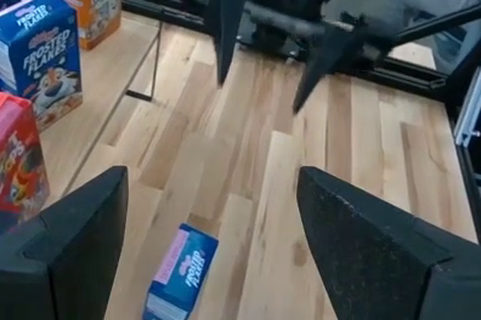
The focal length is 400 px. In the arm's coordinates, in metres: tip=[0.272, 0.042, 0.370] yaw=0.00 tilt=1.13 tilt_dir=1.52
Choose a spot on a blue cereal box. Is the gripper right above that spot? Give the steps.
Blue cereal box: at (175, 287)
Spot straight below the gripper: below the picture
Gap right in the picture ≈ 0.012 m
Gap up in the picture ≈ 0.071 m
Picture right, in the arm's axes = (cos(yaw), sin(yaw)) = (cos(0.00), sin(0.00)) = (1.000, 0.000)
Picture up, in the arm's axes = (-sin(yaw), cos(yaw)) = (0.000, 1.000)
Move = gap right * picture right + gap up * picture up = 0.012 * (1.000, 0.000) + 0.071 * (0.000, 1.000) = (0.012, 0.071) m
New position = tip + move = (0.272, 0.042) + (0.012, 0.071) = (0.284, 0.113) m
Distance to move = sqrt(0.012^2 + 0.071^2) = 0.072 m
Lined up (within 0.02 m)? 0.072 >= 0.02, so no
